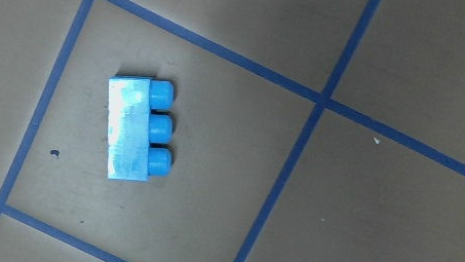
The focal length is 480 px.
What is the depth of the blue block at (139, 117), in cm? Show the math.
True size ≈ 9.4 cm
Edges: (138, 180), (141, 77)
Size in the image = √((141 − 138)² + (180 − 77)²) = 103 px
Depth = focal length × true size / size in the image = 480 × 9.4 / 103 = 43.8 cm
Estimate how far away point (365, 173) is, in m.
0.47
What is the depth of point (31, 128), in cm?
46.6
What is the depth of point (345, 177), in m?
0.47
